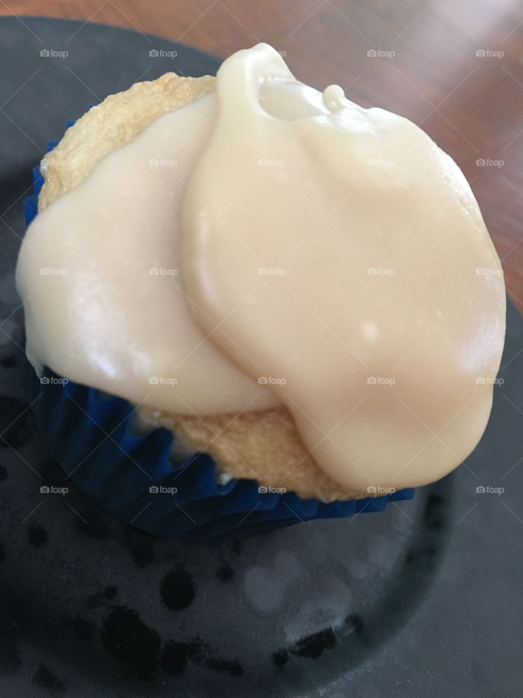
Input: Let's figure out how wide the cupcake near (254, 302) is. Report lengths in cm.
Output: 7.0
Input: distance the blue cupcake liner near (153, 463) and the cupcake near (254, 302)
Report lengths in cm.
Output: 3.2
